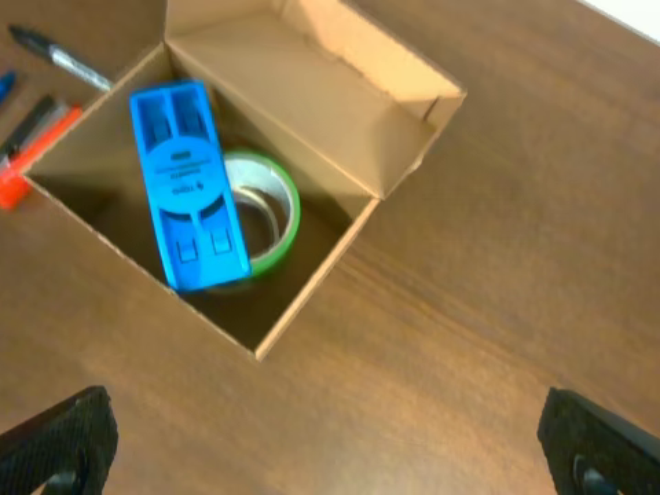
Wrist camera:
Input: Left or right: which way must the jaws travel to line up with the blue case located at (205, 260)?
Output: Left
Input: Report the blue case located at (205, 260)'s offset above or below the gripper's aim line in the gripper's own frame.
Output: Down by 6.1 cm
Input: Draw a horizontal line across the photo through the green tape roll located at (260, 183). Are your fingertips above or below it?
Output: Below
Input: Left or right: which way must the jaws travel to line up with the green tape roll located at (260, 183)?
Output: Left
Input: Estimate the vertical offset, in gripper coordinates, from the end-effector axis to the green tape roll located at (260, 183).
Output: Down by 3.1 cm
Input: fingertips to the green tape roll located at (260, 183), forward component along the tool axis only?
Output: Approx. 27.2 cm
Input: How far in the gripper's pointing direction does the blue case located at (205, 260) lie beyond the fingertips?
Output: Approx. 19.3 cm
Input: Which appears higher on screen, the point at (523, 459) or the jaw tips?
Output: The jaw tips
